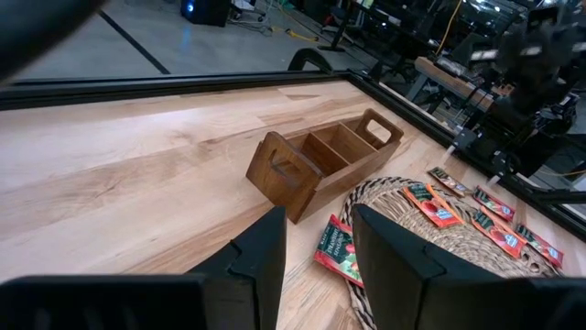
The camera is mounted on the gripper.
farther of the point at (x=349, y=33) and the point at (x=124, y=192) ... the point at (x=349, y=33)
depth at the point at (x=28, y=228) ... 19.2 centimetres
distance camera to the point at (x=405, y=63) ... 336.7 centimetres
the point at (x=329, y=71) camera distance ... 68.2 centimetres
distance camera to the point at (x=309, y=291) ... 24.2 centimetres
depth of the point at (x=428, y=136) ... 69.7 centimetres
point-to-point distance the point at (x=349, y=33)–the point at (x=309, y=291) ... 396.2 centimetres
